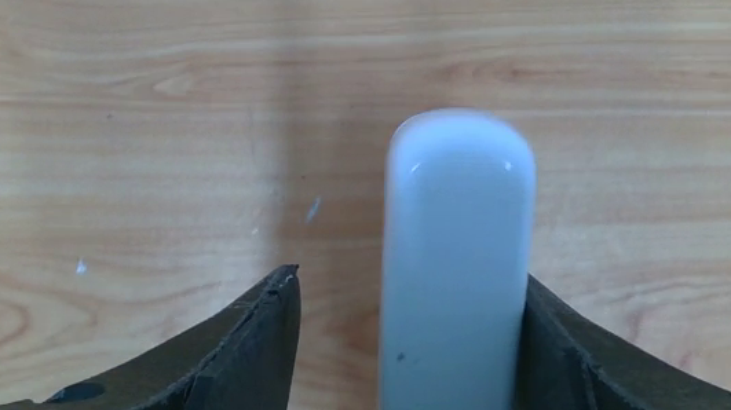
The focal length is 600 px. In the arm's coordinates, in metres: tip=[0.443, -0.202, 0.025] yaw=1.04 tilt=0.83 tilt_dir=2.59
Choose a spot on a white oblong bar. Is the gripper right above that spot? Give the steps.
White oblong bar: at (461, 172)
Spot straight below the gripper: (400, 278)
Offset right in the image ≈ 0.010 m
Offset up in the image ≈ 0.027 m
Image right, in the arm's axes = (cos(yaw), sin(yaw)) = (cos(1.04), sin(1.04)) = (0.506, 0.862)
Image up, in the arm's axes = (-sin(yaw), cos(yaw)) = (-0.862, 0.506)
Move = offset right * image right + offset up * image up = 0.010 * (0.506, 0.862) + 0.027 * (-0.862, 0.506) = (-0.018, 0.022) m
Target = tip + move = (0.443, -0.202) + (-0.018, 0.022) = (0.425, -0.180) m
Length of the move = sqrt((-0.018)^2 + 0.022^2) = 0.028 m
Lined up (within 0.02 m)? 0.028 >= 0.02, so no
